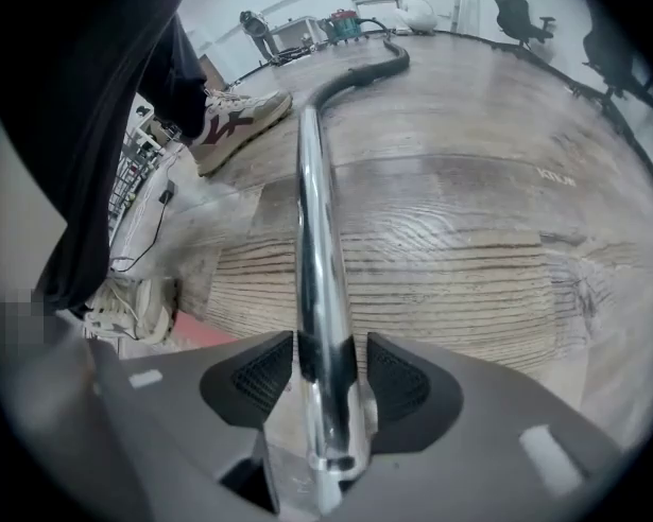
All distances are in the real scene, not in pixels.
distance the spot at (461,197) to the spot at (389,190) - 6.9 centimetres
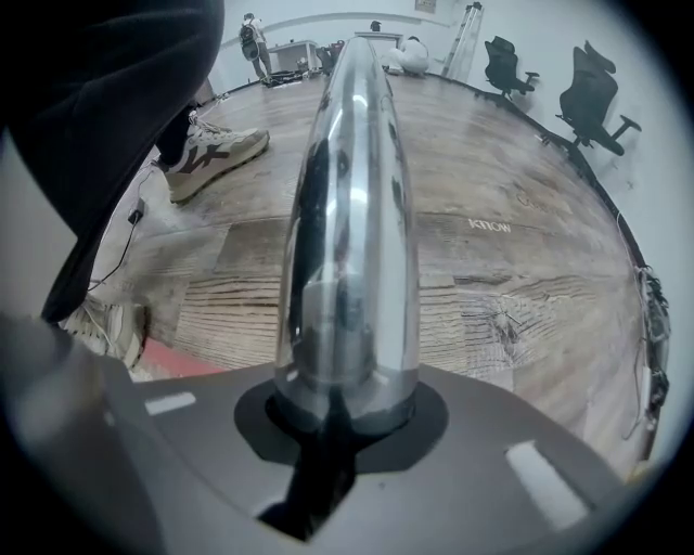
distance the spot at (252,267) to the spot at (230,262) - 4.2 centimetres
